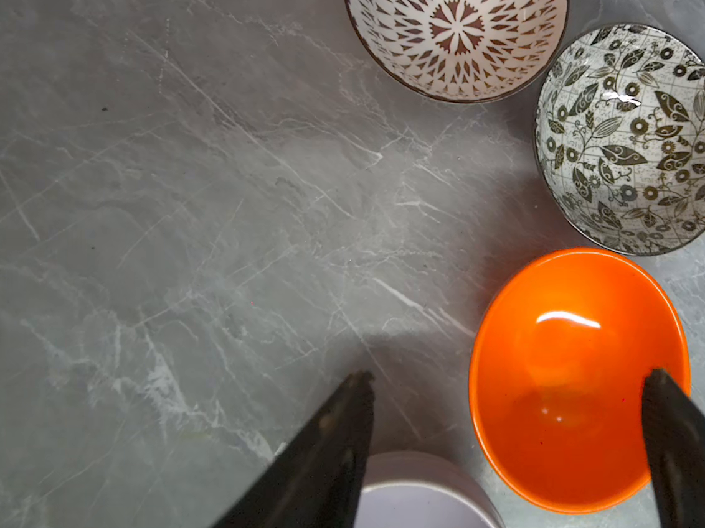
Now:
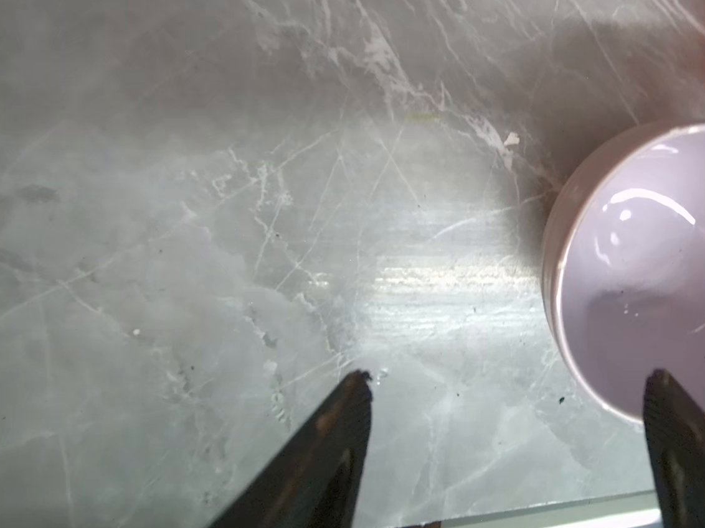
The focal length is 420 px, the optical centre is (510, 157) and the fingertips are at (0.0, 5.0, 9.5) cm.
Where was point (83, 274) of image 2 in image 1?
out of view
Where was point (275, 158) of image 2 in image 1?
[42, 487]
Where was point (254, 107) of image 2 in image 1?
[32, 439]
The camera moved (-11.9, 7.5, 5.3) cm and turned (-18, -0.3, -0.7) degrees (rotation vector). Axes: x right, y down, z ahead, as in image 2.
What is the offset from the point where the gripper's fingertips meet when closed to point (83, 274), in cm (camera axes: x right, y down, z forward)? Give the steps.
In image 1: out of view, so can't triangulate
Depth ≈ 17.3 cm
Right of the camera ≈ -17.7 cm
Down from the camera ≈ 4.5 cm
Offset = (right, down, depth) − fingertips = (-17.7, 4.5, 17.3) − (0.0, 5.0, 9.5) = (-17.7, -0.5, 7.8) cm
Between the fingers? no
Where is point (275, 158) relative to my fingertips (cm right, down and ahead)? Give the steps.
In image 1: (42, 487)
Lens distortion: small
Corrected for the turn = (42, 487) rotated by (18, 0.3, 0.7) degrees = (119, 306)
Disparity in x = 119 − 275 = -156 px
Pixels from centre = 119 − 510 = -391 px
Depth = (focal length × move right − pixels from centre × move ahead) / disparity = (420 × (-11.9) − (-391) × 5.3) / (-156) = (-4998 − (-2072.3)) / (-156) = -2925.7 / (-156) = 18.8 cm
Right of the camera = (x − centre x) × depth / focal length = (275 − 510) × 18.8 / 420 = -10.5 cm
Down from the camera = (y − centre y) × depth / focal length = (158 − 157) × 18.8 / 420 = 0.0 cm
Offset = (right, down, depth) − fingertips = (-10.5, 0.0, 18.8) − (0.0, 5.0, 9.5) = (-10.5, -5.0, 9.3) cm
Between the fingers? no
